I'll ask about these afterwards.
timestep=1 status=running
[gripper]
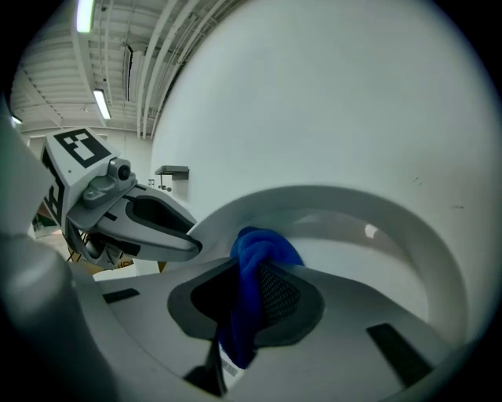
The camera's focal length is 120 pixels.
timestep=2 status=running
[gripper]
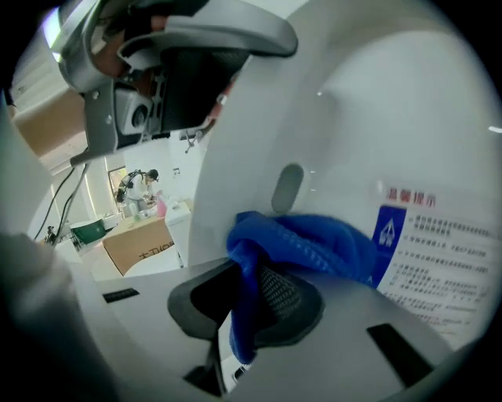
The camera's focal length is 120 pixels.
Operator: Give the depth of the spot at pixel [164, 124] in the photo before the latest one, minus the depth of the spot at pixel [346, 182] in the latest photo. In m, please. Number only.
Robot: 1.088
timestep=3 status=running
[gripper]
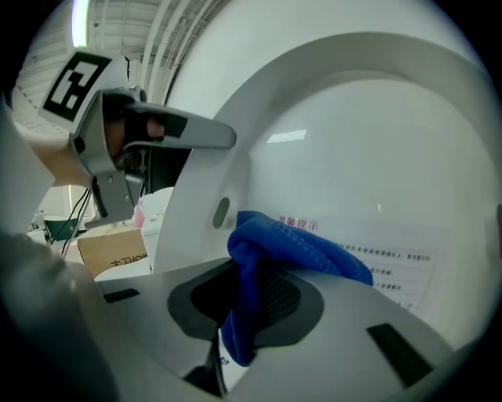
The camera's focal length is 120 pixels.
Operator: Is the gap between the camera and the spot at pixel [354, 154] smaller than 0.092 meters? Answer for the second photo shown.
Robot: yes
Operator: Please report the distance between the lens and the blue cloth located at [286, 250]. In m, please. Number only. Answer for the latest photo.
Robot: 0.088
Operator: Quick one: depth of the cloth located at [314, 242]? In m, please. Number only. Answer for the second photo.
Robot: 0.085
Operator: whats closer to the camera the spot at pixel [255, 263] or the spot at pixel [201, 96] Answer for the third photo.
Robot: spot at pixel [255, 263]
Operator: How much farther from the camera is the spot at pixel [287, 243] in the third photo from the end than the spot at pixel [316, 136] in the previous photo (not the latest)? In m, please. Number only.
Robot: 0.042
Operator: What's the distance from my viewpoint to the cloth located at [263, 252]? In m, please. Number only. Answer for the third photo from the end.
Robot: 0.099
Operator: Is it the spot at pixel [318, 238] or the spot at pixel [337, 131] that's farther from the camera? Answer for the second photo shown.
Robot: spot at pixel [318, 238]
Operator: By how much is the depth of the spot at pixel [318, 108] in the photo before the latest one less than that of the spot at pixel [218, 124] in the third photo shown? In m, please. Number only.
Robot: 0.038
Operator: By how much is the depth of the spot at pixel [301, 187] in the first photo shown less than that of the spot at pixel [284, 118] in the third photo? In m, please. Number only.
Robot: 0.031
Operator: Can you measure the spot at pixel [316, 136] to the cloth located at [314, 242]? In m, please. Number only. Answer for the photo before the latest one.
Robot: 0.081
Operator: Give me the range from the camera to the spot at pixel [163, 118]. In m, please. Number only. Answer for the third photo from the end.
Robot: 1.350
